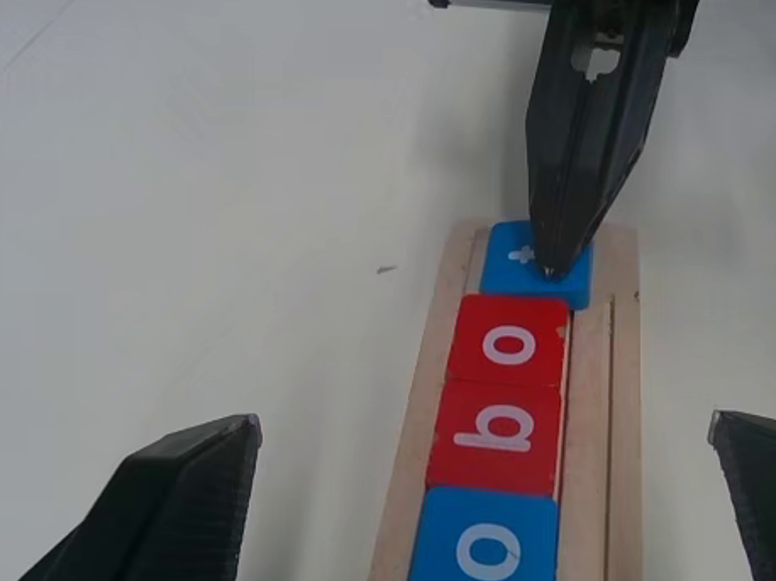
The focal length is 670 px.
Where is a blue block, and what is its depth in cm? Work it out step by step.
Position in the image: (488, 542)
Opposite edges: (415, 549), (554, 566)
Apparent size = sqrt((554 - 415)**2 + (566 - 549)**2) = 140 px
True size ~ 2.8 cm
Depth = focal length * true size / apparent size = 670 * 2.8 / 140 = 13.4 cm
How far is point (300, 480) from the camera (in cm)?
16.0
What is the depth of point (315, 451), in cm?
16.5
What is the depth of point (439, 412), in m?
0.154
